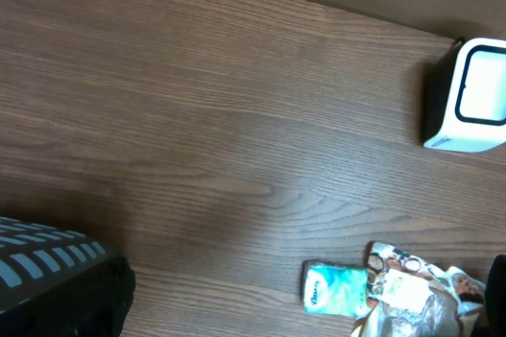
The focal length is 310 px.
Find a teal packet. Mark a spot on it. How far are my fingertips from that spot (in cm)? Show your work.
Where the fingertips would meet: at (289, 275), depth ≈ 9.5 cm
Teal packet: at (334, 283), depth ≈ 36.4 cm
Forward = object depth − fingertip depth = 36.4 − 9.5 = 26.9 cm
Right of the fingertips ≈ 5.0 cm
Down from the fingertips ≈ 10.5 cm
Total distance = √(forward² + right² + down²) = √(26.9² + 5.0² + 10.5²) = 29.3 cm
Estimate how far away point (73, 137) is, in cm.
37.2
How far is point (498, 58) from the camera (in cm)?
34.6
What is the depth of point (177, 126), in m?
0.386
